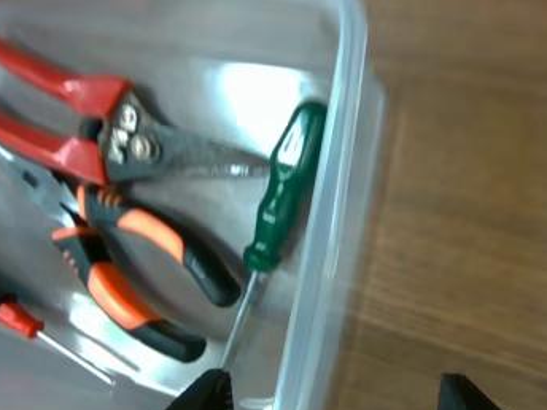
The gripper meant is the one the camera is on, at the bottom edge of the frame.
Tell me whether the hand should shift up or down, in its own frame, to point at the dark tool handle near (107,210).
down
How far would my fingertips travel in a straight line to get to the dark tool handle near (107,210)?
0.172 m
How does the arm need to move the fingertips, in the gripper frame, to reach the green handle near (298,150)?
0.015 m to the left, 0.006 m up, 0.124 m forward
